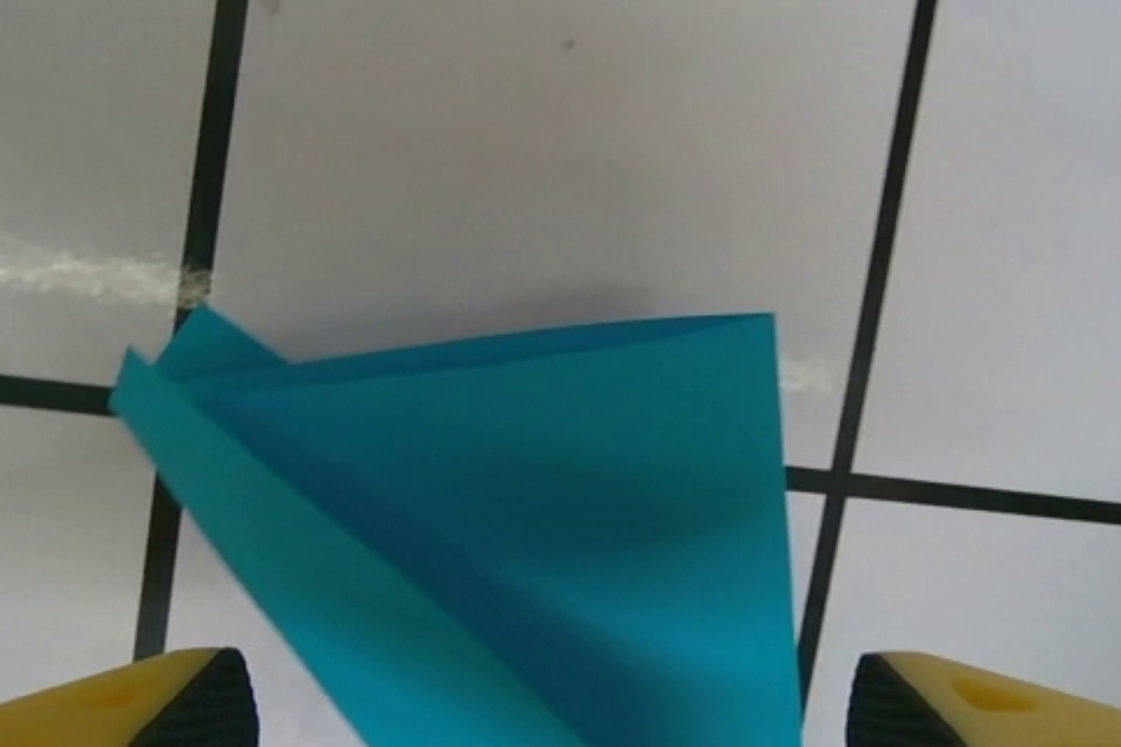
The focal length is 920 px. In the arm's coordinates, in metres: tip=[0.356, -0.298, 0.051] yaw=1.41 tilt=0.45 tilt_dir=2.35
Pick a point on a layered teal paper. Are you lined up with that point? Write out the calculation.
Layered teal paper: at (509, 539)
Going straight down, the gripper lands at: (500, 611)
Gap right in the image ≈ 0.002 m
Gap up in the image ≈ 0.009 m
Image right, in the arm's axes = (cos(yaw), sin(yaw)) = (cos(1.41), sin(1.41)) = (0.160, 0.987)
Image up, in the arm's axes = (-sin(yaw), cos(yaw)) = (-0.987, 0.160)
Move = gap right × image right + gap up × image up = 0.002 × (0.160, 0.987) + 0.009 × (-0.987, 0.160) = (-0.009, 0.003) m
New position = tip + move = (0.356, -0.298) + (-0.009, 0.003) = (0.347, -0.295) m
Distance to move = √((-0.009)² + 0.003²) = 0.009 m
Lined up (within 0.02 m)? 0.009 < 0.02, so yes
